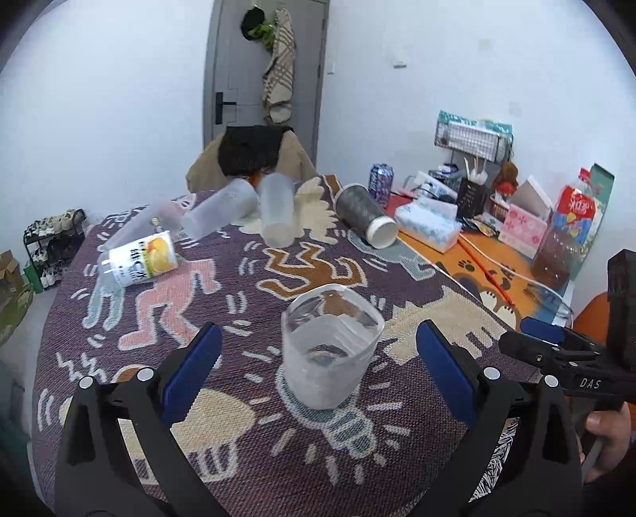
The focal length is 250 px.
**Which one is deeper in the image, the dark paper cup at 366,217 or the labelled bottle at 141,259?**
the dark paper cup

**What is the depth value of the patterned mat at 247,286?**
33.0 cm

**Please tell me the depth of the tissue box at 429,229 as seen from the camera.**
46.3 cm

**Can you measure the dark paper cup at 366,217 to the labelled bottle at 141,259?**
37.6 cm

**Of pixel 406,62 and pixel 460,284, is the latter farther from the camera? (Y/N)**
N

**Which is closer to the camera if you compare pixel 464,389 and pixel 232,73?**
pixel 464,389

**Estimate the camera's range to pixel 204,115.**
132.7 cm

